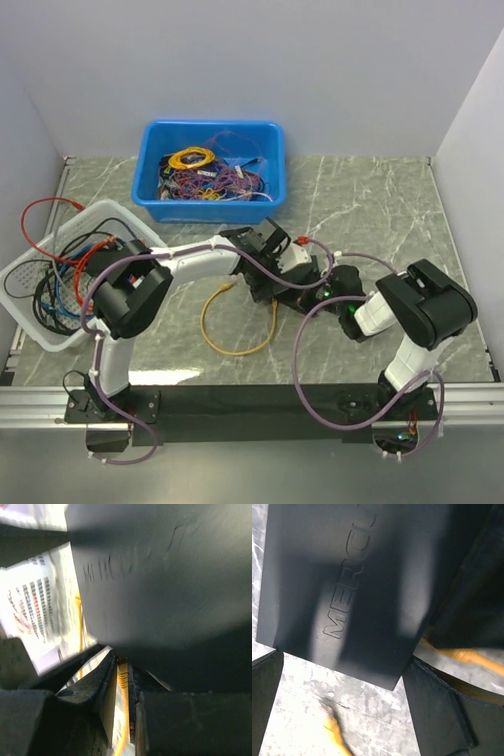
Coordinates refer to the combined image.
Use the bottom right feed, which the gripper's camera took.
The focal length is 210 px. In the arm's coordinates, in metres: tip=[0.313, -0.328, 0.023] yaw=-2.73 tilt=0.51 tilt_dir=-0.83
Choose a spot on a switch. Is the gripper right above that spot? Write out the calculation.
Switch: at (340, 567)
Where the gripper would land: (341, 655)
Offset right in the image ≈ 0.004 m
Offset up in the image ≈ 0.064 m
Image right, in the arm's axes = (cos(yaw), sin(yaw)) = (cos(-2.73), sin(-2.73)) = (-0.916, -0.400)
Image up, in the arm's axes = (-sin(yaw), cos(yaw)) = (0.400, -0.916)
Move = offset right · image right + offset up · image up = 0.004 · (-0.916, -0.400) + 0.064 · (0.400, -0.916) = (0.022, -0.060) m
Target = tip + move = (0.313, -0.328) + (0.022, -0.060) = (0.335, -0.388) m
Length of the move = √(0.022² + (-0.060)²) = 0.064 m
Lined up (within 0.02 m)? 0.064 ≥ 0.02, so no
